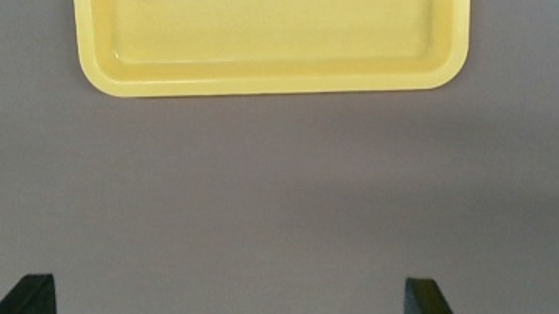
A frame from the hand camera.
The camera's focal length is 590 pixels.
How much reach is still needed along the approach axis to get level with the yellow tray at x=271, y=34, in centimeters?

37.8

On the wrist camera, does the arm need to shift up or down to be pointed dead at the yellow tray?

up

How should I move, left or right, to get my gripper in line with the yellow tray?

right

